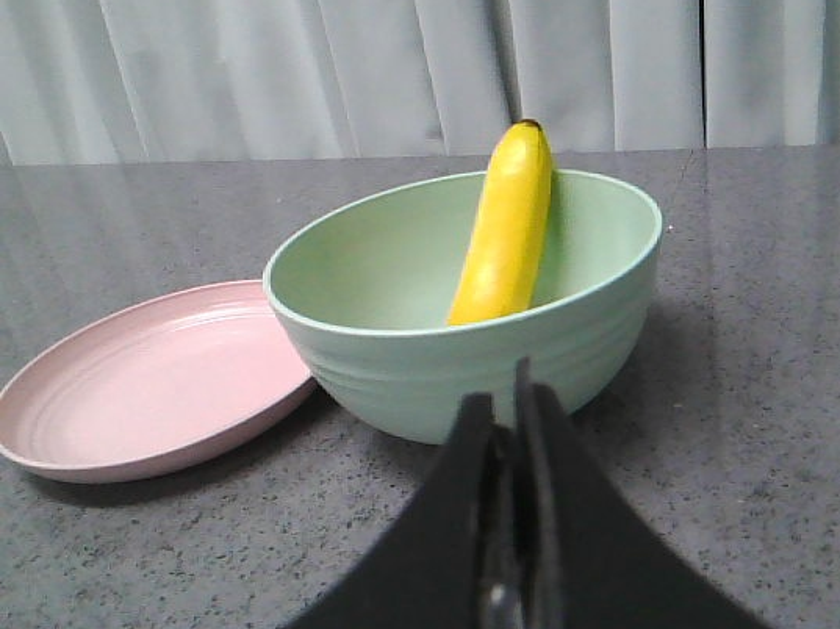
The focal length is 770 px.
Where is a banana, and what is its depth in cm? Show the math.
Pixel: (509, 229)
Edge pixels: (476, 218), (544, 236)
Size in pixels = √((544 − 476)² + (236 − 218)²) = 70 px
Physical size ≈ 4.0 cm
Depth = focal length × physical size / size in pixels = 770 × 4.0 / 70 = 44.0 cm
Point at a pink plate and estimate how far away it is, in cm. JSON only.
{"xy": [168, 382], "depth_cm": 48.2}
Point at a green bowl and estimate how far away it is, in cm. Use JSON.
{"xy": [360, 287], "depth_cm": 45.8}
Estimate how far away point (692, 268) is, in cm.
53.9
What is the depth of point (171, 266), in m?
0.680
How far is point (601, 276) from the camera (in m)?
0.454
